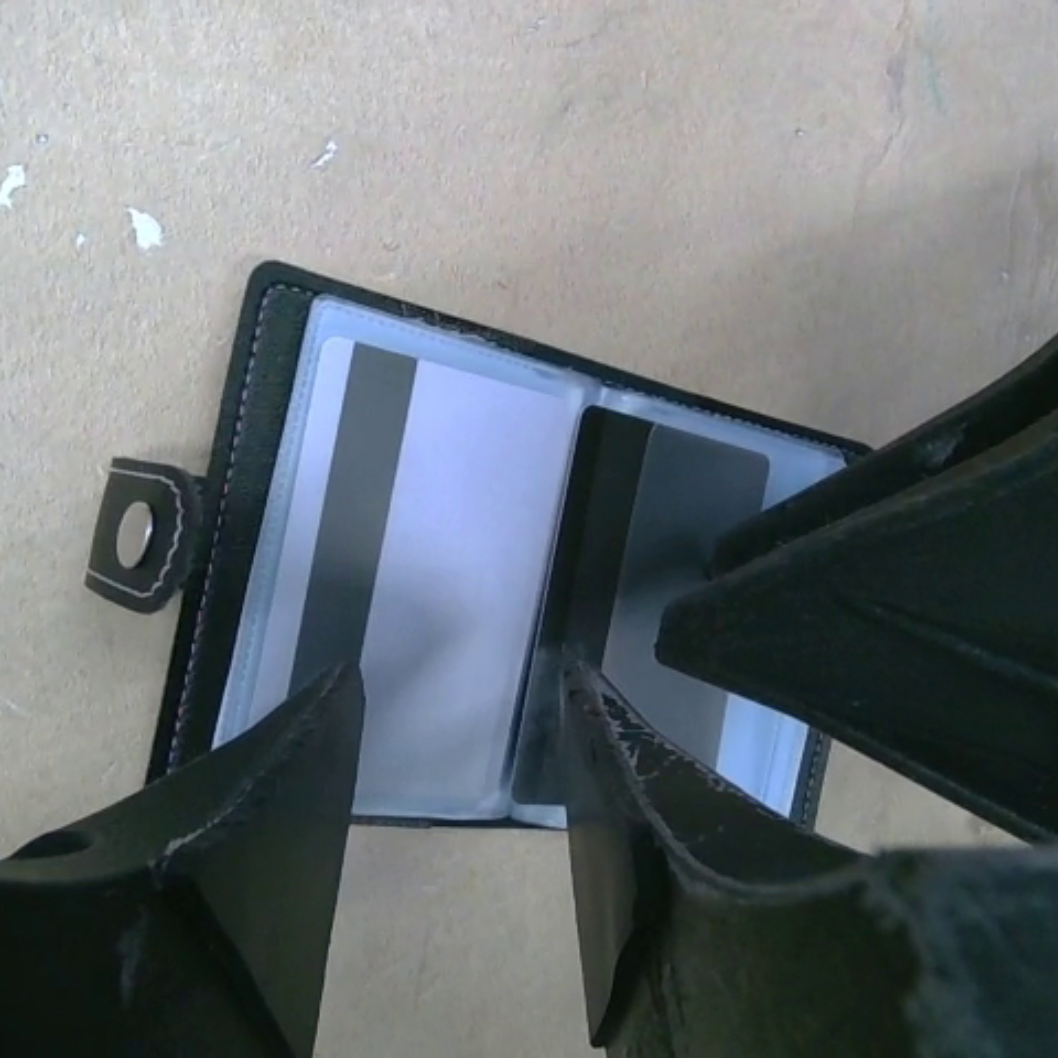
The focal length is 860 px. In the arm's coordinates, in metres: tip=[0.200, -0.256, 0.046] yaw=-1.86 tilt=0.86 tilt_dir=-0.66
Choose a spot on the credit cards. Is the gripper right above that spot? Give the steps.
Credit cards: at (452, 596)
Spot straight below the gripper: (416, 655)
Gap right in the image ≈ 0.007 m
Gap up in the image ≈ 0.011 m
Image right, in the arm's axes = (cos(yaw), sin(yaw)) = (cos(-1.86), sin(-1.86)) = (-0.285, -0.958)
Image up, in the arm's axes = (-sin(yaw), cos(yaw)) = (0.958, -0.285)
Move = gap right × image right + gap up × image up = 0.007 × (-0.285, -0.958) + 0.011 × (0.958, -0.285) = (0.009, -0.010) m
Goal = tip + move = (0.200, -0.256) + (0.009, -0.010) = (0.209, -0.266) m
Distance to move = √(0.009² + (-0.010)²) = 0.013 m
Lined up (within 0.02 m)? 0.013 < 0.02, so yes
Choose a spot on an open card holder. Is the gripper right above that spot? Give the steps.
Open card holder: at (281, 309)
Spot straight below the gripper: (416, 655)
Gap right in the image ≈ -0.026 m
Gap up in the image ≈ 0.066 m
Image right, in the arm's axes = (cos(yaw), sin(yaw)) = (cos(-1.86), sin(-1.86)) = (-0.285, -0.958)
Image up, in the arm's axes = (-sin(yaw), cos(yaw)) = (0.958, -0.285)
Move = gap right × image right + gap up × image up = -0.026 × (-0.285, -0.958) + 0.066 × (0.958, -0.285) = (0.071, 0.006) m
Goal = tip + move = (0.200, -0.256) + (0.071, 0.006) = (0.271, -0.250) m
Distance to move = √(0.071² + 0.006²) = 0.071 m
Lined up (within 0.02 m)? 0.071 ≥ 0.02, so no
